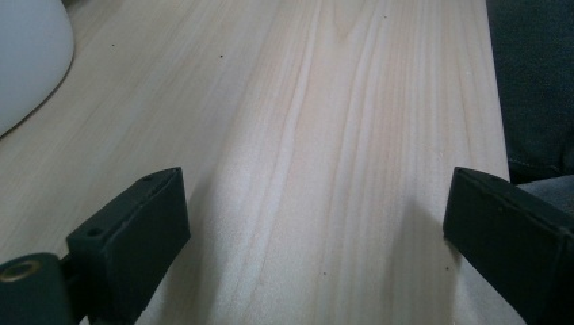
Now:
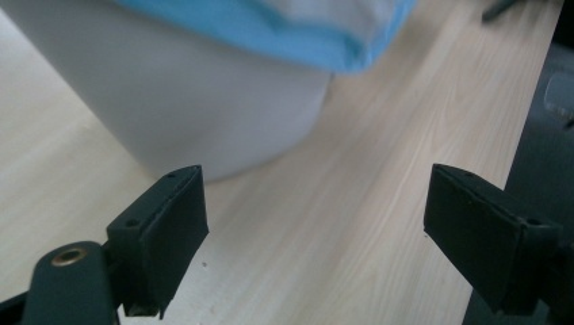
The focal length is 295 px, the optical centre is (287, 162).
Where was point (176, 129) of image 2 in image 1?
out of view
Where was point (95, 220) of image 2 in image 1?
out of view
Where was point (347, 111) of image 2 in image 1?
[154, 21]
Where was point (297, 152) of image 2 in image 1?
[38, 130]
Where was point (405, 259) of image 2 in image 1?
[340, 303]
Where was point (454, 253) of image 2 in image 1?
on the gripper
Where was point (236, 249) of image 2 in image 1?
out of view
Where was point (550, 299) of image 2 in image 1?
on the gripper
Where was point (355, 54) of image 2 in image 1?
out of view
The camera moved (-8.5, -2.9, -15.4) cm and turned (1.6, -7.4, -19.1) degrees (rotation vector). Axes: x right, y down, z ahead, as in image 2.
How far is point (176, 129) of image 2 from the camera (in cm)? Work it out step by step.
Same point in image 1: out of view, so can't triangulate
Depth ≈ 18.4 cm
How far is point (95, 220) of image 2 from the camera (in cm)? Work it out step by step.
Same point in image 1: out of view, so can't triangulate
Depth ≈ 23.8 cm
